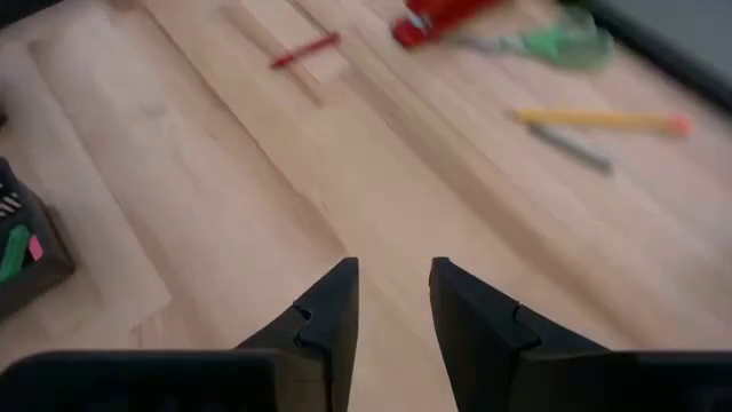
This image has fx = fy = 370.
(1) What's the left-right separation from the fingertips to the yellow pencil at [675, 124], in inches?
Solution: Probably 12.0 in to the right.
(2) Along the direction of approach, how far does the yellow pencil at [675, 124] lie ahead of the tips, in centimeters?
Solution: Looks like 28.2 cm.
